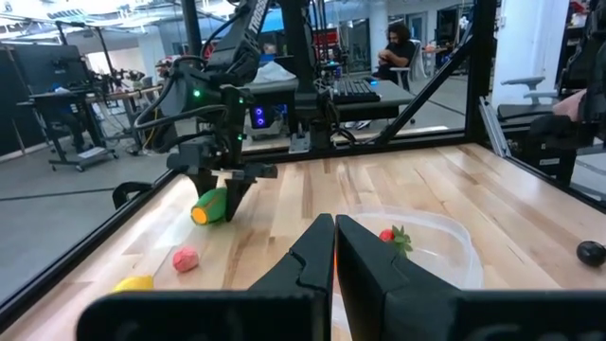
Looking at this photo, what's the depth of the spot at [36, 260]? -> Approximately 189.1 cm.
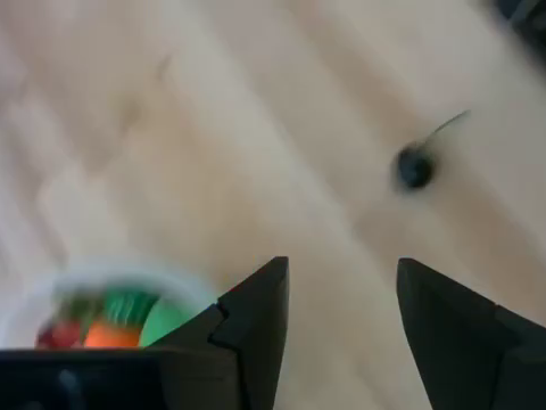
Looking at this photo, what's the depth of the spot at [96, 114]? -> Approximately 34.4 cm.
